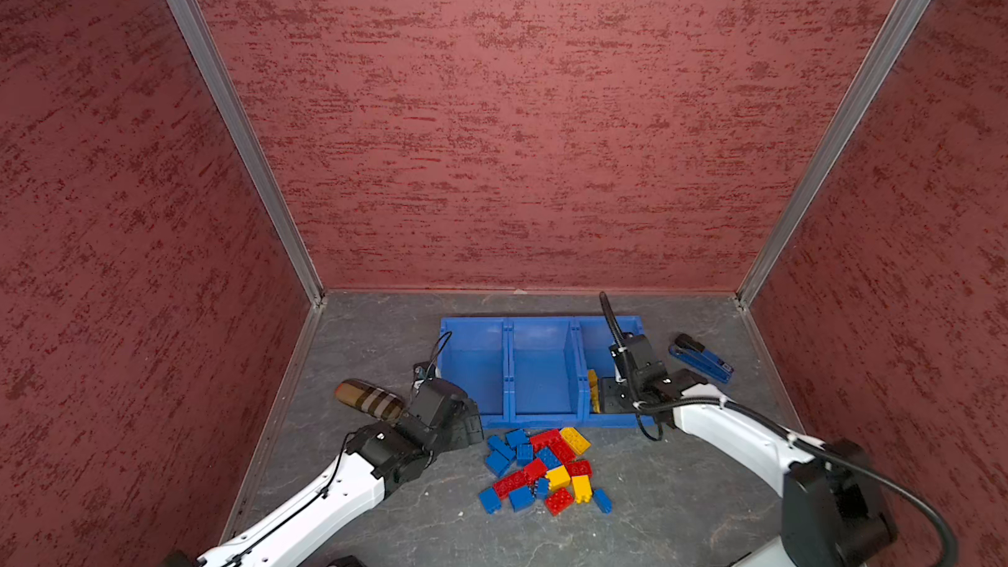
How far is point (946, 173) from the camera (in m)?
0.696
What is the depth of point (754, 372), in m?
1.079
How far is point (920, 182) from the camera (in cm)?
74.2
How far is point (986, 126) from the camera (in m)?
0.637
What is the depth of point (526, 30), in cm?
77.2
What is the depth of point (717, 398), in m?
0.591
